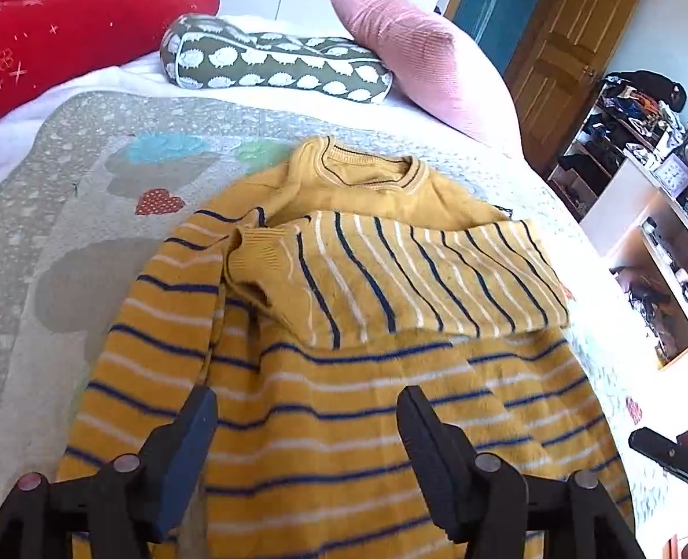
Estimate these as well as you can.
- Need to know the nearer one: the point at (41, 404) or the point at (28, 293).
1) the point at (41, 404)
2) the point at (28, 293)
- 1
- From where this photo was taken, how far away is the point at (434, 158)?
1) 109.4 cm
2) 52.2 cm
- 2
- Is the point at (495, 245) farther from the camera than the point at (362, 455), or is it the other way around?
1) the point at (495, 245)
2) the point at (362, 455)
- 1
